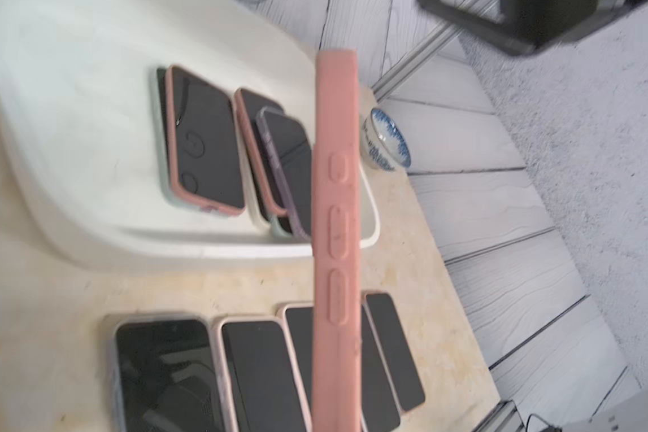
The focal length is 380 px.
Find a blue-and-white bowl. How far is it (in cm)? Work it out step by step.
Position in the image: (383, 145)
Edge pixels: (368, 115), (394, 168)
Apparent span = sqrt((394 - 368)^2 + (168 - 115)^2) = 59 px
True span ≈ 10.0 cm
Depth = focal length * true span / apparent span = 380 * 10.0 / 59 = 64.4 cm
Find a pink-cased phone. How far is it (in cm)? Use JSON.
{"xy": [337, 300], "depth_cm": 7.8}
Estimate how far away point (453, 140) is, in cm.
84.7
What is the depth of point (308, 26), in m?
0.730
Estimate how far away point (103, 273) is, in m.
0.263
